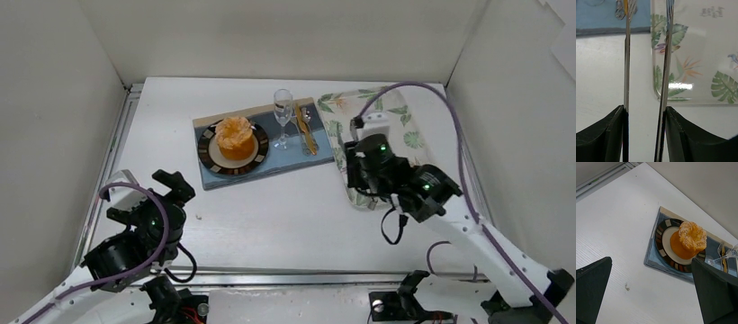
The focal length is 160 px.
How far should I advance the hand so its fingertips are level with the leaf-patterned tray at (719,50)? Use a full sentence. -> Ignoring sideways offset, the leaf-patterned tray at (719,50) is ahead of the fingertips along the gripper's axis by 0.252 m.
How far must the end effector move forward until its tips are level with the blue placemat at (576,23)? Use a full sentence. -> The approach-axis offset between the TCP and the blue placemat at (576,23) is 0.291 m.
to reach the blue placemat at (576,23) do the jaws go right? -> Nope.
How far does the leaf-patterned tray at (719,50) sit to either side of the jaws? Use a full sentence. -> The lateral offset of the leaf-patterned tray at (719,50) from the gripper fingertips is 0.188 m right.
